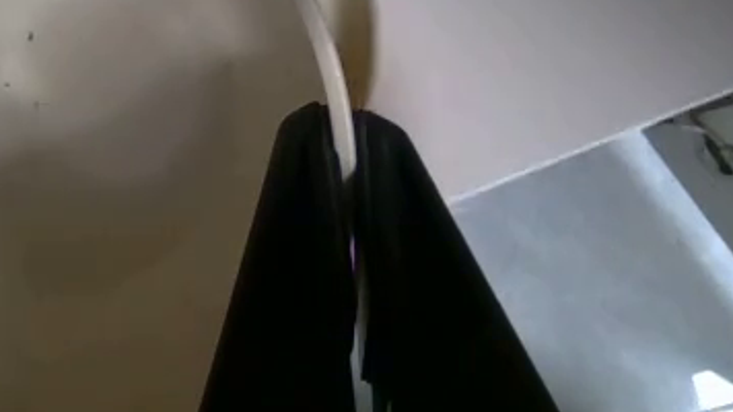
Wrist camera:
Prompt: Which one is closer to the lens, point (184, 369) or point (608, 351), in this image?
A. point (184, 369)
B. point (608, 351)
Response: A.

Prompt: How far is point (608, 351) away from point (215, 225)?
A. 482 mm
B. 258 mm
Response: A.

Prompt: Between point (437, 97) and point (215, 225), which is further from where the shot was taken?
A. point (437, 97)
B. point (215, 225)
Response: A.

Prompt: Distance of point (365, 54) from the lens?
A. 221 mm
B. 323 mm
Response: A.

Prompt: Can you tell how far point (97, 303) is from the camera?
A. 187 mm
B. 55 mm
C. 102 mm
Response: A.

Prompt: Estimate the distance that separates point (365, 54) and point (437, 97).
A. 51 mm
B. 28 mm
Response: B.

